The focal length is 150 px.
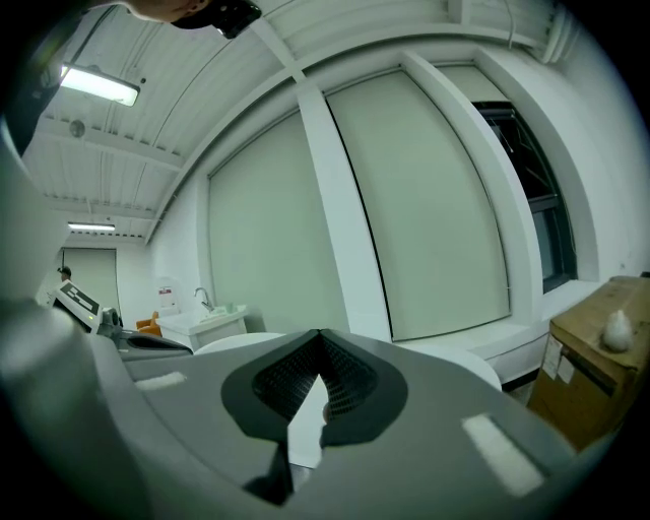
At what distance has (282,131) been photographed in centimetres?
111.9

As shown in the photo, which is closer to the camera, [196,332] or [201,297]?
[196,332]

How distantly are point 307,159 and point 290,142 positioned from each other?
27.8 centimetres

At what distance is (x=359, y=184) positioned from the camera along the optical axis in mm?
906

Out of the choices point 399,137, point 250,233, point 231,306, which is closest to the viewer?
point 399,137

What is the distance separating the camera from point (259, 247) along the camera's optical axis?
116.8 cm

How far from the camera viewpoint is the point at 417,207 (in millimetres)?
774

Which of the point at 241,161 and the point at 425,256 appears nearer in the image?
the point at 425,256

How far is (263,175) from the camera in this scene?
3.864 feet

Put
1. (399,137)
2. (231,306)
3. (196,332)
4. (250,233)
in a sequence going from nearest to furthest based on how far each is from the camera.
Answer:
(196,332), (399,137), (231,306), (250,233)

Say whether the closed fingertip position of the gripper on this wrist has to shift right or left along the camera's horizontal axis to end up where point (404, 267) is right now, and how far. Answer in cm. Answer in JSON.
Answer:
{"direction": "right", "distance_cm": 46.0}

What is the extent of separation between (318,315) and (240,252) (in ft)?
2.867

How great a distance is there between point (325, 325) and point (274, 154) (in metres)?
1.405

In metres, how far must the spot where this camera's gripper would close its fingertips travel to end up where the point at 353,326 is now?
0.759

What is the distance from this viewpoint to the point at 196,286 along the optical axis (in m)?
1.358

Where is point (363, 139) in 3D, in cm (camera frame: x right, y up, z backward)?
(26.6, 81.1, -88.7)

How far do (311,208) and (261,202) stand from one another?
480 mm

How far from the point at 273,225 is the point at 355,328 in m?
0.899

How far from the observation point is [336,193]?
0.828 meters

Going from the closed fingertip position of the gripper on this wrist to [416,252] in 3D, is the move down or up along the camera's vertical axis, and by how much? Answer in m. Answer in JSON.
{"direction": "up", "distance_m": 0.082}

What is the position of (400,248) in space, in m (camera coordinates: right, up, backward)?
(0.432, 0.052, -0.816)

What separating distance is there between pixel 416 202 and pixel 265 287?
1.191m

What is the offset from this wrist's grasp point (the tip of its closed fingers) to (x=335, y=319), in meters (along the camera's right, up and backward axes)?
(0.078, -0.337, -0.818)

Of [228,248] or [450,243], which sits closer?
[450,243]

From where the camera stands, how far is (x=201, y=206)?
4.756 feet

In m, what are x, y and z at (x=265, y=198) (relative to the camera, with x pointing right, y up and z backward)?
(-0.476, 0.479, -1.156)

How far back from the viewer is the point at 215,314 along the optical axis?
103.7cm
